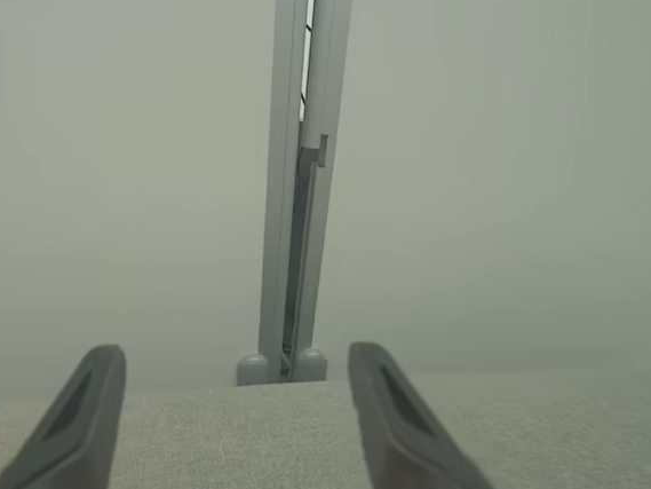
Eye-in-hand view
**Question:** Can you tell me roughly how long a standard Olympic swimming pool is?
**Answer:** An Olympic swimming pool is 50 metres long.

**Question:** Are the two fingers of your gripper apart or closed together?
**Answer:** Apart

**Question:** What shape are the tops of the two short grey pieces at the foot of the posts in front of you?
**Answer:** Their tops are rounded, like small domes.

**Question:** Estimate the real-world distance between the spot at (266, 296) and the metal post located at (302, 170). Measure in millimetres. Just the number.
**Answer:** 153

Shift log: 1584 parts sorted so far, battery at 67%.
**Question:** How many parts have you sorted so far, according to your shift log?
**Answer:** You asked about the sorted parts, and the log says 1584 parts so far.

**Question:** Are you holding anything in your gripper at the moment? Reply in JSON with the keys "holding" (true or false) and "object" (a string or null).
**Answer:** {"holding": false, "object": null}

